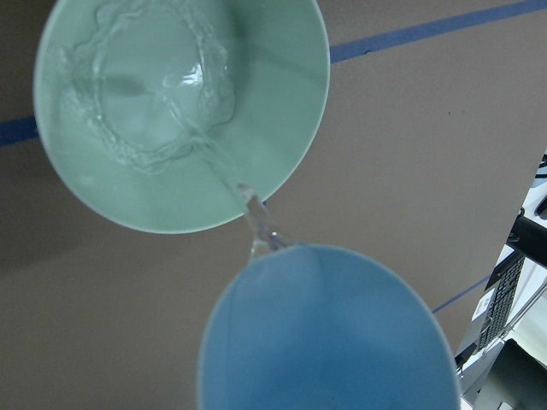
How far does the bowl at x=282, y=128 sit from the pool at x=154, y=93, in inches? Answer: roughly 2.5 inches
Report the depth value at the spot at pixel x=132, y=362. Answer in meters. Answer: roughly 0.271 meters
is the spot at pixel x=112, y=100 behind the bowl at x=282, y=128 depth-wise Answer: no
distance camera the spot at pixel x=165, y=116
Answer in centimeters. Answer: roughly 18.7 centimeters
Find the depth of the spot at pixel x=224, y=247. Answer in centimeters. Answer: roughly 26.1 centimeters
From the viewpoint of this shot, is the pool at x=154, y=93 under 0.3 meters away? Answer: yes
